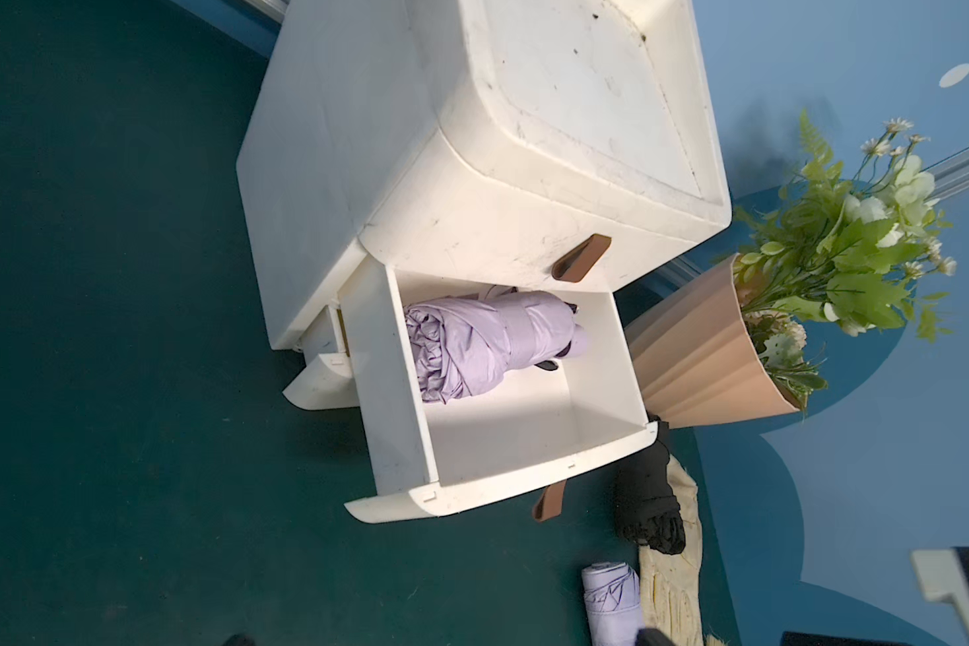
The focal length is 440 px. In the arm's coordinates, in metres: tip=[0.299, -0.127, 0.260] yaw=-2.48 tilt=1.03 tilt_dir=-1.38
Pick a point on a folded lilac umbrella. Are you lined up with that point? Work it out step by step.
Folded lilac umbrella: pixel (480, 348)
Where the gripper would land if it went straight down: (213, 594)
Error right in the picture ≈ 0.102 m
Error up in the picture ≈ 0.133 m
Picture right, in the arm's axes = (cos(yaw), sin(yaw)) = (cos(-2.48), sin(-2.48)) = (-0.789, -0.614)
Picture up, in the arm's axes = (-sin(yaw), cos(yaw)) = (0.614, -0.789)
Move = error right × picture right + error up × picture up = 0.102 × (-0.789, -0.614) + 0.133 × (0.614, -0.789) = (0.001, -0.168) m
Target = tip + move = (0.299, -0.127) + (0.001, -0.168) = (0.300, -0.295) m
Length of the move = √(0.001² + (-0.168)²) = 0.168 m
Lined up (within 0.02 m)? 0.168 ≥ 0.02, so no
